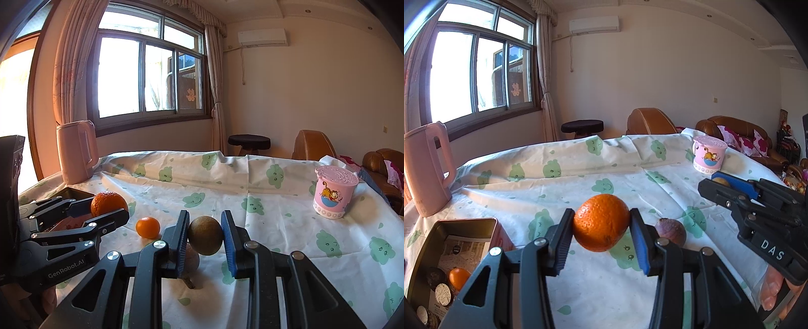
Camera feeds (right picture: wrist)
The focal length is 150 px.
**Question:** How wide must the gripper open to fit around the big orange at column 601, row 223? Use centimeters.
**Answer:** 3.5cm

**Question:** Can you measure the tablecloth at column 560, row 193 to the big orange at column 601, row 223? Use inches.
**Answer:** 8.6in

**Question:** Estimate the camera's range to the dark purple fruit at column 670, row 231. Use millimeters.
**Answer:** 145mm

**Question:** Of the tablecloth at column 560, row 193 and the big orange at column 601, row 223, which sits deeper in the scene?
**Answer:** the tablecloth

